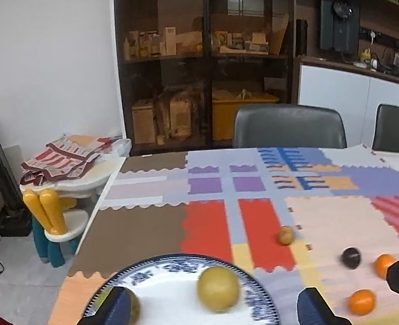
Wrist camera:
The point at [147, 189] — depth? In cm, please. Approximately 53.2 centimetres
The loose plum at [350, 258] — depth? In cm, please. Approximately 29.9 centimetres
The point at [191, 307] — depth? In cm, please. Approximately 26.6 centimetres
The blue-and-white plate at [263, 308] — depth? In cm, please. Approximately 25.0 centimetres
